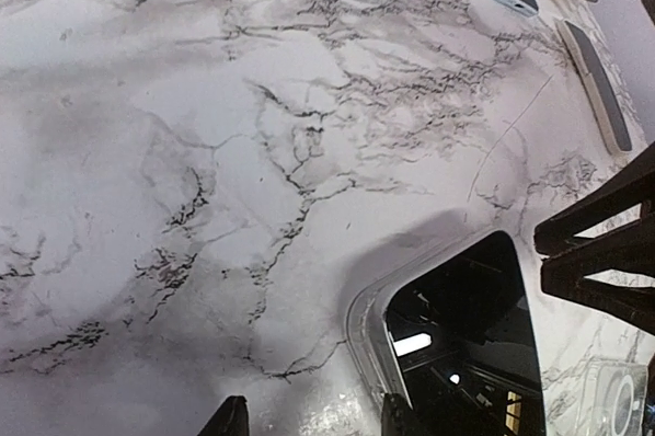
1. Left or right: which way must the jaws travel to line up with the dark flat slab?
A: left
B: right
B
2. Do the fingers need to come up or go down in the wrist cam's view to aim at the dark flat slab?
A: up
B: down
A
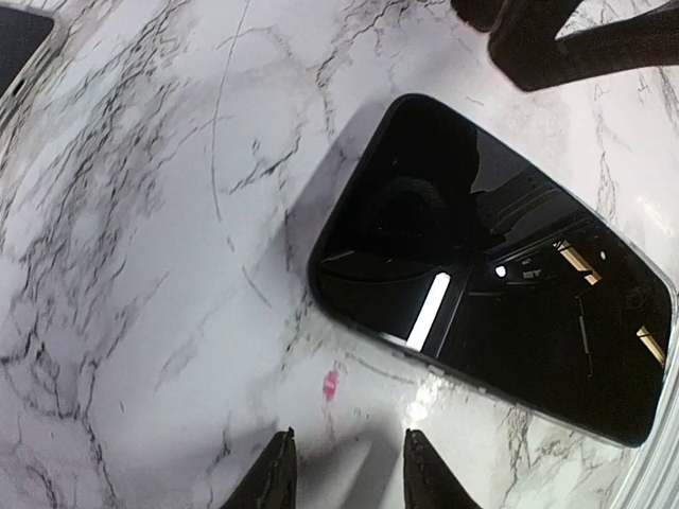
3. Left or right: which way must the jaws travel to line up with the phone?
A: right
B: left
A
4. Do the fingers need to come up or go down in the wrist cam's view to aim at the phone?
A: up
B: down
A
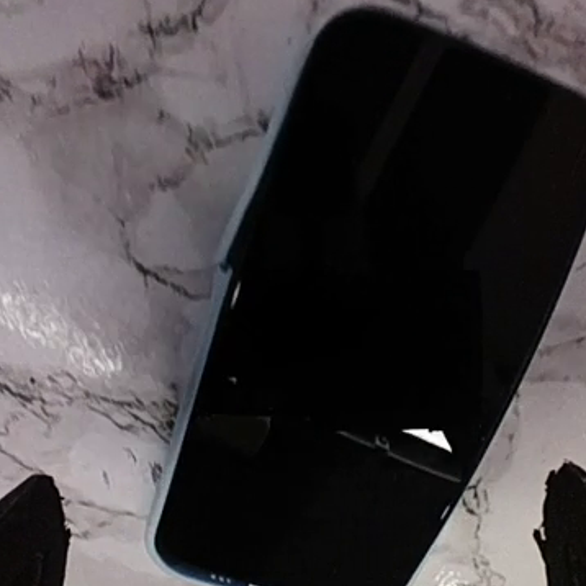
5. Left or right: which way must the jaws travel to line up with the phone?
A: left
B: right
B
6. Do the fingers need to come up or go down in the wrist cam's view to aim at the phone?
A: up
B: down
A
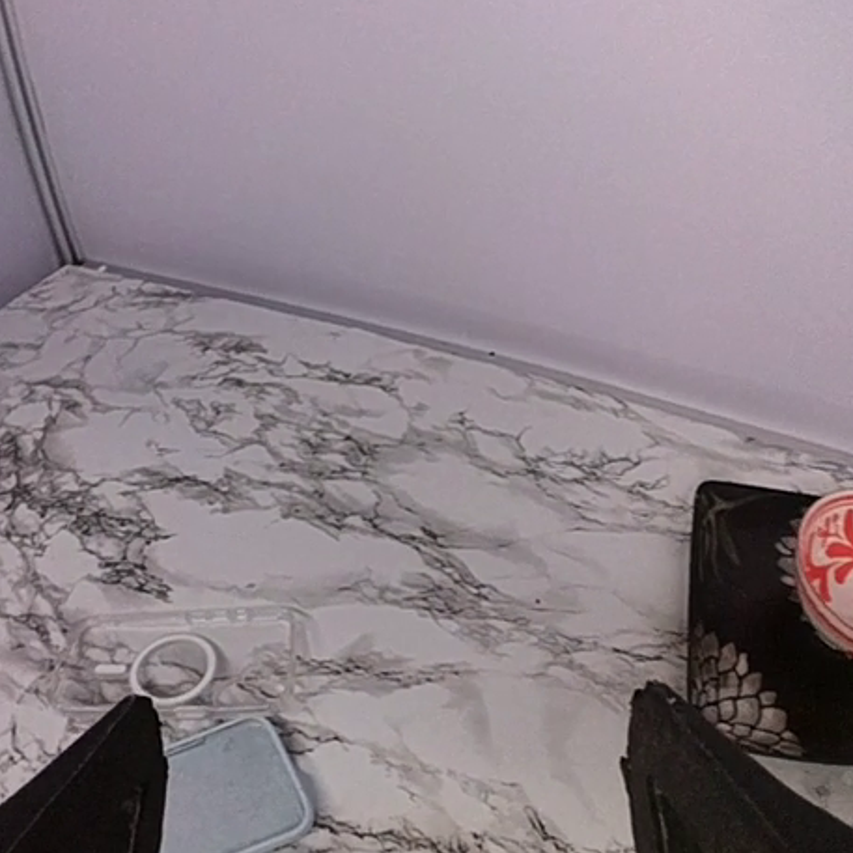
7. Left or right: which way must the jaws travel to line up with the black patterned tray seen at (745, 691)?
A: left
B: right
B
